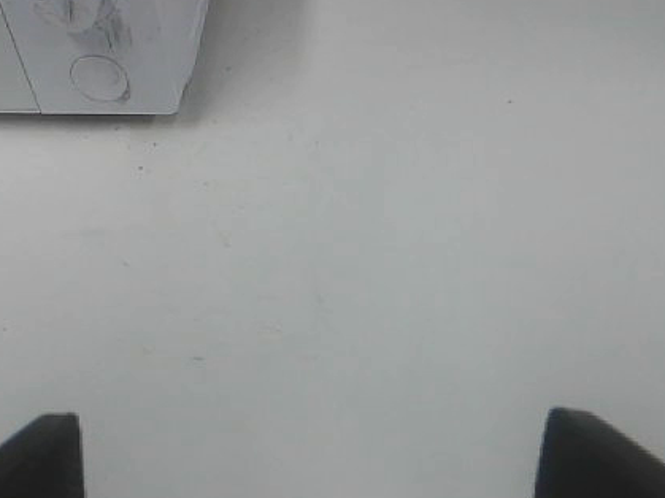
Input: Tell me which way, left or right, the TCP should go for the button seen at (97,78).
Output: left
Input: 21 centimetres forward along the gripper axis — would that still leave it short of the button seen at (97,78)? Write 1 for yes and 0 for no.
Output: 1
